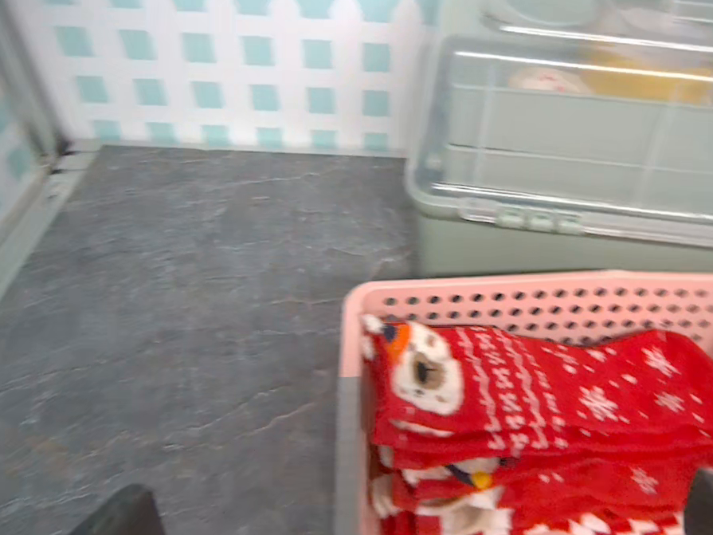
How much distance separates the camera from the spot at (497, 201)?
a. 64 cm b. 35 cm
b

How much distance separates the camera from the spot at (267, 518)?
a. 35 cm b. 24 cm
a

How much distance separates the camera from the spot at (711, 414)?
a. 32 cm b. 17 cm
a

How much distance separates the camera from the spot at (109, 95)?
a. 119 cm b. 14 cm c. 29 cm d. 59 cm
d

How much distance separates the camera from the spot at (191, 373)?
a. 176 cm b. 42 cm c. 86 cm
b

